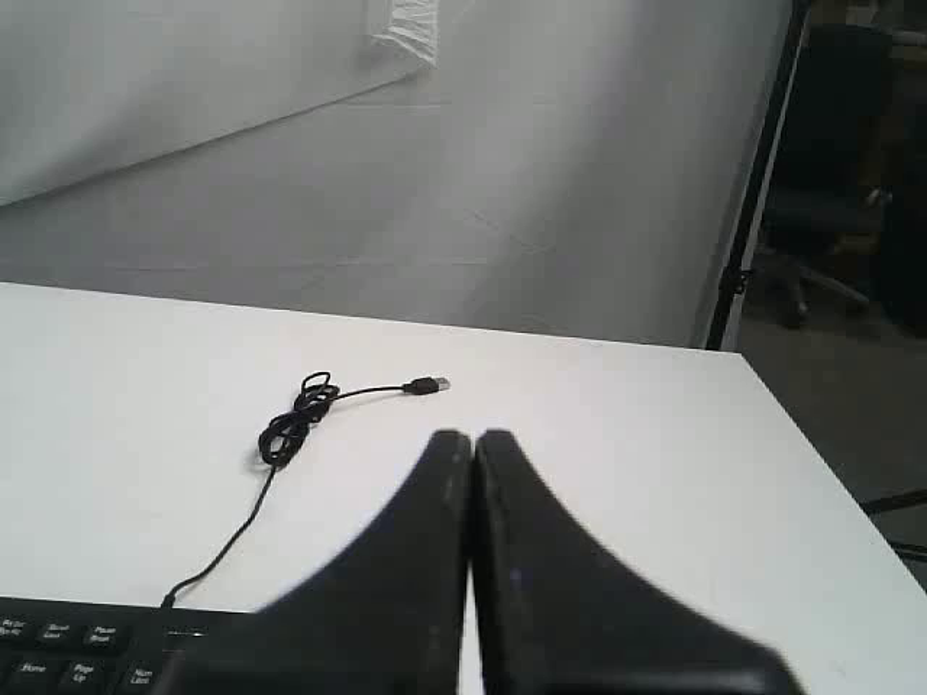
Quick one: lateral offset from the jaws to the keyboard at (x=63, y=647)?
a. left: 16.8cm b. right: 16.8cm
a
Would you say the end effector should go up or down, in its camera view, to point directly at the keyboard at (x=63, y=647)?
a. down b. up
a
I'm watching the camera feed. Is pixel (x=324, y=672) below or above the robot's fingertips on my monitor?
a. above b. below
b
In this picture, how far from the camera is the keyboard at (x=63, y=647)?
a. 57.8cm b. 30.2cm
b
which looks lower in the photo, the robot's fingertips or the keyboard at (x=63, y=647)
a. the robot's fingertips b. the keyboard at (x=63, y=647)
b
